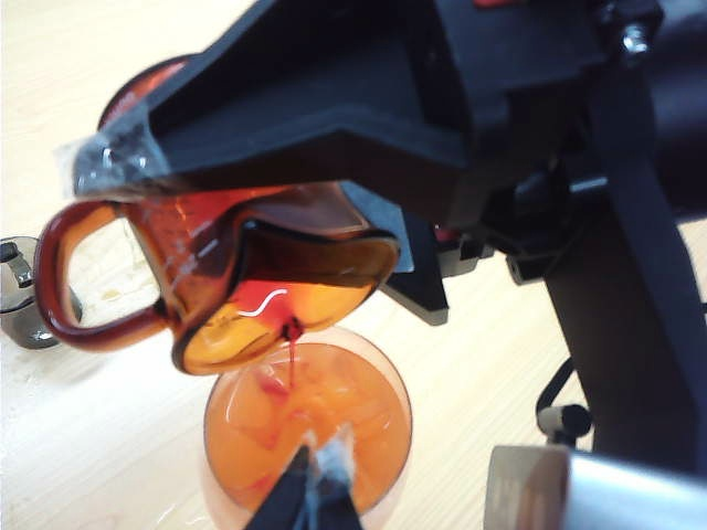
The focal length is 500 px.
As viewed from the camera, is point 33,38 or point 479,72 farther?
point 33,38

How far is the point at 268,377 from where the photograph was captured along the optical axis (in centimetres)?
18.2

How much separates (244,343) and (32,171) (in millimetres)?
418

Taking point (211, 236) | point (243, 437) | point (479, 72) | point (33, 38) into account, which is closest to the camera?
point (479, 72)

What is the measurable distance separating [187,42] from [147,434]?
44.0cm

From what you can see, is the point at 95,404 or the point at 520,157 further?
the point at 95,404

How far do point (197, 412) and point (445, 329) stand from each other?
0.646 feet

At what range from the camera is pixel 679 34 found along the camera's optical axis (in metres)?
0.106

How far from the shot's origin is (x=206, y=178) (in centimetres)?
9.4

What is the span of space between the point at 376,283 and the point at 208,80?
0.064 meters

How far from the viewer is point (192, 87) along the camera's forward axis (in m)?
0.097

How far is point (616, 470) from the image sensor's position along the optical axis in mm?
71

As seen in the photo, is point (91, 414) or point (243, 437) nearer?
point (243, 437)

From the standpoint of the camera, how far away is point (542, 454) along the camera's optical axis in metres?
0.091

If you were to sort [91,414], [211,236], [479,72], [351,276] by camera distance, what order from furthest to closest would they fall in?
[91,414], [351,276], [211,236], [479,72]

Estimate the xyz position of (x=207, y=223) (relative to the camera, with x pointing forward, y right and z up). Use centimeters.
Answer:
(9.9, -3.1, 0.8)

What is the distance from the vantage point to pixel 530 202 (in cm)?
11.5

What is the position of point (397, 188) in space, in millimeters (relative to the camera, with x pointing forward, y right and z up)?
(88, 6, 14)

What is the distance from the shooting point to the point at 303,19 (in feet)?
0.317

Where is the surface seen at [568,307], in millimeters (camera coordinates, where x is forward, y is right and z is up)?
(123, 50, -10)

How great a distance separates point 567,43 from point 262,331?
98mm

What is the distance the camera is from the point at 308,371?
0.611 feet
